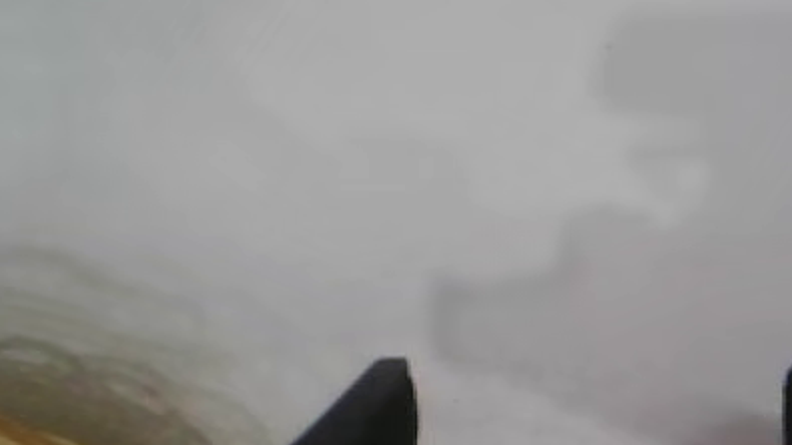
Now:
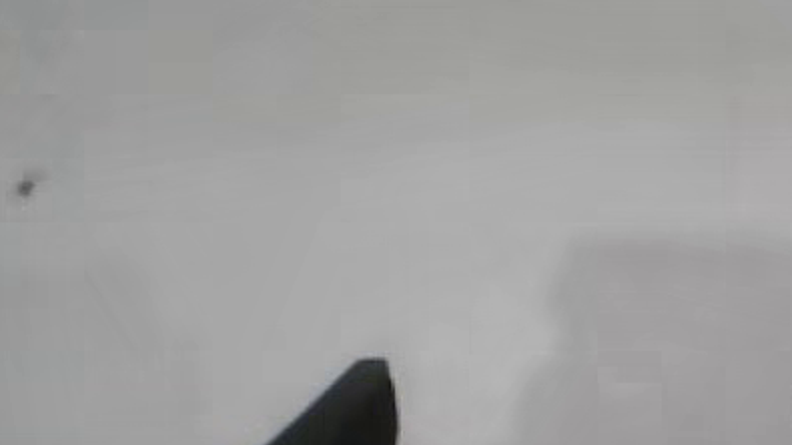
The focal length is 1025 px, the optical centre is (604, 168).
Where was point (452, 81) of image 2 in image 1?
out of view
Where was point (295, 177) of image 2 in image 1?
out of view
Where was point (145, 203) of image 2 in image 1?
out of view
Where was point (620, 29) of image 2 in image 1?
out of view
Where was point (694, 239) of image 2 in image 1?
out of view
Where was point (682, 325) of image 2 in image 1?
out of view
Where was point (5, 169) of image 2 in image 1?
out of view
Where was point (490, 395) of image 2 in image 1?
out of view
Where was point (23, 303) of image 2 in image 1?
out of view
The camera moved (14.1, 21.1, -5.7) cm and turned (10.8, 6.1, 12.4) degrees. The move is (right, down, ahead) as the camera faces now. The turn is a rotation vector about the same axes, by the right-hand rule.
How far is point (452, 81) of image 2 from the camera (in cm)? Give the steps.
In image 1: out of view, so can't triangulate
Depth by eye: about 30.9 cm
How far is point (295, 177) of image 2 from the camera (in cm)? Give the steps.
In image 1: out of view, so can't triangulate
Depth by eye: about 30.9 cm
